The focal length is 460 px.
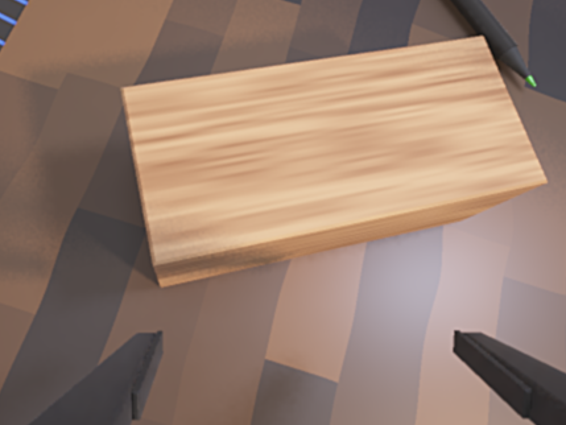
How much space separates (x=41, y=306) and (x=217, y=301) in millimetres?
58

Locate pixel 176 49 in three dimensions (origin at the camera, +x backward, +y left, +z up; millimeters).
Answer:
(-184, 44, 66)

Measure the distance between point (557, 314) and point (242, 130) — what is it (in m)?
0.14

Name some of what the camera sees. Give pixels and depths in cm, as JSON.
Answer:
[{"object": "block", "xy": [322, 155], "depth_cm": 13.2}]

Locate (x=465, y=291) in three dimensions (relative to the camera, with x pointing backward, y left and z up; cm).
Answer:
(-18.0, -6.6, -2.9)

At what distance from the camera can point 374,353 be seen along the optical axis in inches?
6.56

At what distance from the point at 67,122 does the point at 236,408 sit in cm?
11.8

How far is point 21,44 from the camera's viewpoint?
170mm

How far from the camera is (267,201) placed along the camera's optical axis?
12.5cm

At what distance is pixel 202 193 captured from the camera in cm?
12.1

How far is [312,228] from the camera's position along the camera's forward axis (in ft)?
0.41

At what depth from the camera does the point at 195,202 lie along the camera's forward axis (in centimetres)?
12.0

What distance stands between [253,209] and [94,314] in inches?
2.78

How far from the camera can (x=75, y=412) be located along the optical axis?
0.244ft

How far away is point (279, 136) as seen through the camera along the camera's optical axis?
0.429 ft
